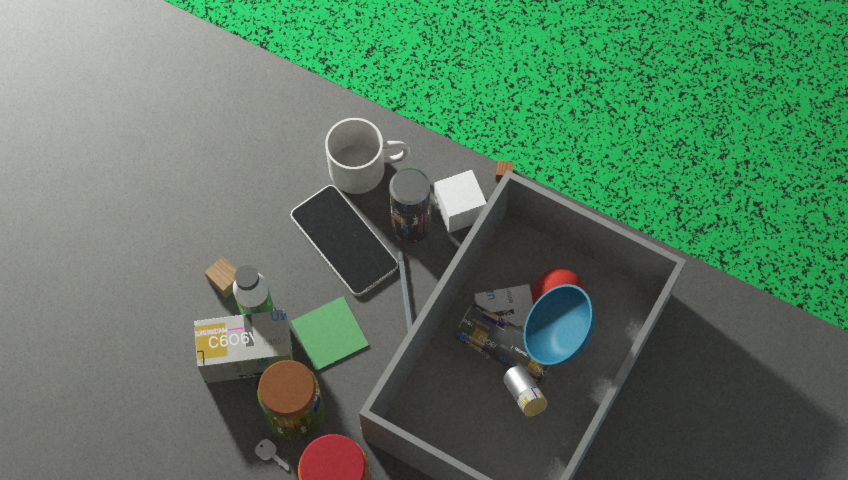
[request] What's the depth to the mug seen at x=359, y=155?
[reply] In camera coordinates, the mug seen at x=359, y=155 has a depth of 6.5 feet.
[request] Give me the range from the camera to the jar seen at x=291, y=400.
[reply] From where the picture was taken, the jar seen at x=291, y=400 is about 5.7 feet away.
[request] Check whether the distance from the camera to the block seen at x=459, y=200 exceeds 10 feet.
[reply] No
